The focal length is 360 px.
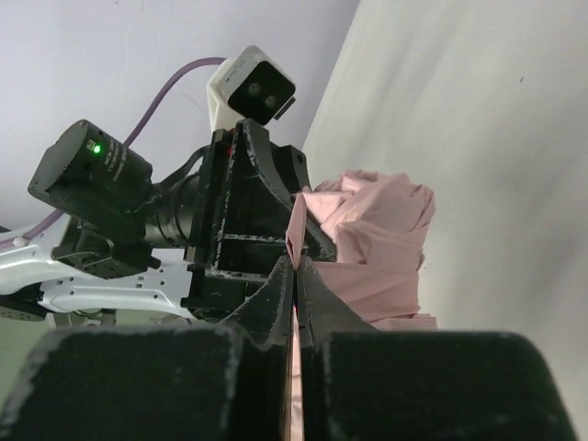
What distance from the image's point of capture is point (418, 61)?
373 mm

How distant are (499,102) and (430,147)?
7.3 centimetres

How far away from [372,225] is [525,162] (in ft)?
0.444

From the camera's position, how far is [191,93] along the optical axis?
0.633 metres

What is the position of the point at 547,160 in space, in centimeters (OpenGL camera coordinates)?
(15.7, 3.6, -21.7)

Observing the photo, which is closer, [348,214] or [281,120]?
[348,214]

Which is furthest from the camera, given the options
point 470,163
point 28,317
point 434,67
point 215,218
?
point 28,317

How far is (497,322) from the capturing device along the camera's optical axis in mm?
226

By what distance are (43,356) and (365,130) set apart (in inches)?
17.96

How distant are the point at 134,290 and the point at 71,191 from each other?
9.82 inches

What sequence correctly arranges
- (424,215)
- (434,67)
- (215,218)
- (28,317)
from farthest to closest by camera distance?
(28,317), (434,67), (215,218), (424,215)

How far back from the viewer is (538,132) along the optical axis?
226 millimetres

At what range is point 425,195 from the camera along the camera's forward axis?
0.177 m

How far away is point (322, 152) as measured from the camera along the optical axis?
58.3cm

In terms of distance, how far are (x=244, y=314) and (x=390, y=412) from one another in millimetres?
61

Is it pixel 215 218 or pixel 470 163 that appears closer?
pixel 215 218

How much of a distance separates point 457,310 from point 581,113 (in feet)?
0.480

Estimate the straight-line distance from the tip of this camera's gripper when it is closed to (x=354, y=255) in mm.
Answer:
39

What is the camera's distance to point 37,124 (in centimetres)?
63.8

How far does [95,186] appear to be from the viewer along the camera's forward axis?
23.9 centimetres

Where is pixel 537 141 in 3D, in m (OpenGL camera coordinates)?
(0.157, 0.049, -0.225)

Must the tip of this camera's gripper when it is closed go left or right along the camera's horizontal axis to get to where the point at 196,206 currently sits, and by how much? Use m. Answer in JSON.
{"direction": "left", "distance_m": 0.060}

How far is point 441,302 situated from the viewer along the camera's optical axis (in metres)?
0.271

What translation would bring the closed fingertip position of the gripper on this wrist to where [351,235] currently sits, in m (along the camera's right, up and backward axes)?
(0.029, 0.009, -0.024)

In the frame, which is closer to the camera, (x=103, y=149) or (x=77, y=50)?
(x=103, y=149)

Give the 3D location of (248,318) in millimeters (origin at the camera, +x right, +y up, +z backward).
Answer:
(-10, -23, -84)

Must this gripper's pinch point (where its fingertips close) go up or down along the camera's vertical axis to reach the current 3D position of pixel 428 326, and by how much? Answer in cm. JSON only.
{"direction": "down", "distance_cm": 3.7}
